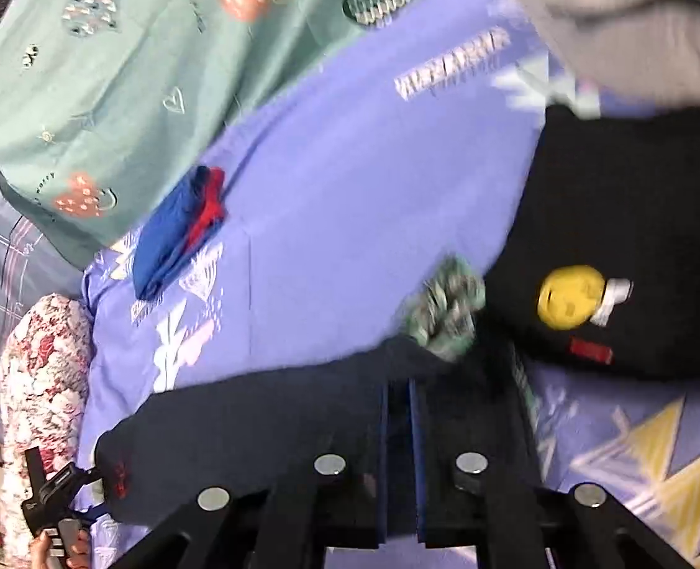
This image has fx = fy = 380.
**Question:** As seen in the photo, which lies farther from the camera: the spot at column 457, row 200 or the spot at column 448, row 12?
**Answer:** Looks like the spot at column 448, row 12.

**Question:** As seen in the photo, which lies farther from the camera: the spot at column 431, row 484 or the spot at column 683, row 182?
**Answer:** Looks like the spot at column 683, row 182.

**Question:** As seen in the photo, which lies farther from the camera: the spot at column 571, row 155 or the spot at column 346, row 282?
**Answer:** Looks like the spot at column 346, row 282.

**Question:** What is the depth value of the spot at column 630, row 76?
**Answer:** Around 23.8 centimetres.

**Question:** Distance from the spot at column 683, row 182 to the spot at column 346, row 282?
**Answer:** It comes to 28.8 centimetres.

